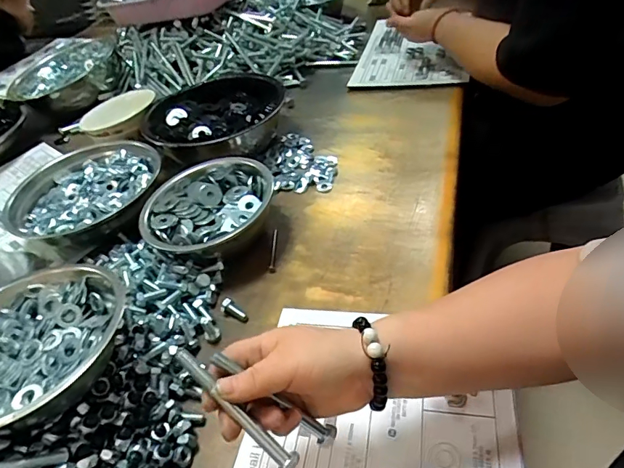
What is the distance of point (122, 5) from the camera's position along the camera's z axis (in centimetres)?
99.6

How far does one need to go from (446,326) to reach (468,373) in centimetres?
3.4

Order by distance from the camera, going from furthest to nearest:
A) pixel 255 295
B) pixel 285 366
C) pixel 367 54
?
pixel 367 54 → pixel 255 295 → pixel 285 366

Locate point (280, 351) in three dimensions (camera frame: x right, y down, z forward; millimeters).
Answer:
(-21, 78, 299)

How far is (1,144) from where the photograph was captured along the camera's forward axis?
2.814 feet

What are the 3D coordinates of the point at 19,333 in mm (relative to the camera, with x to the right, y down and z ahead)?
(-275, 93, 422)

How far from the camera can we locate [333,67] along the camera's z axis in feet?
3.298

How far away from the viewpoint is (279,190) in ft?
2.208

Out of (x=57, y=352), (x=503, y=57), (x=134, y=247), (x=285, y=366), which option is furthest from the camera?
(x=503, y=57)

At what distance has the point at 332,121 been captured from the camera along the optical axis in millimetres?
817

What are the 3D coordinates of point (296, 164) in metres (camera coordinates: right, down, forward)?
(-0.024, -0.111, 0.718)

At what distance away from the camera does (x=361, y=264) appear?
0.543m

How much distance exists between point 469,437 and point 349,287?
0.206 meters

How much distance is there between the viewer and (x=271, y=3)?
43.12 inches

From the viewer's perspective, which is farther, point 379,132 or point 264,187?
point 379,132

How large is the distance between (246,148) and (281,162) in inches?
2.46

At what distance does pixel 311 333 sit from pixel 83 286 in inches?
10.74

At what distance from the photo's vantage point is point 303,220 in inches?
24.46

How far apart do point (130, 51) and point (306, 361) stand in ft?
3.170

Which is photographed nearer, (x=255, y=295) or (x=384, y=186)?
(x=255, y=295)

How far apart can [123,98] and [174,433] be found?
647 mm

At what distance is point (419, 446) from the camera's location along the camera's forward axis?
364 millimetres

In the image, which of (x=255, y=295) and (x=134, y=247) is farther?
(x=134, y=247)
